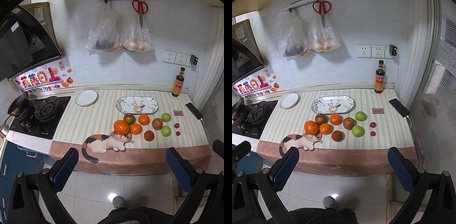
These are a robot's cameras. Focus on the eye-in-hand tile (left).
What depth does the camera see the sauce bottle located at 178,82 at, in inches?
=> Somewhere near 25in.
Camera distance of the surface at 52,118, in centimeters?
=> It's about 70cm away.
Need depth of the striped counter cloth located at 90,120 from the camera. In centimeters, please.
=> It's 65cm away.
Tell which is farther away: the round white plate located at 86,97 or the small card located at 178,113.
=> The more distant is the round white plate.
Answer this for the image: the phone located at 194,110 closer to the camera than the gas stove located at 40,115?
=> Yep
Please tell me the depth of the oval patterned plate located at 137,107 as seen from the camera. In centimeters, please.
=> The camera is 67cm from the oval patterned plate located at 137,107.
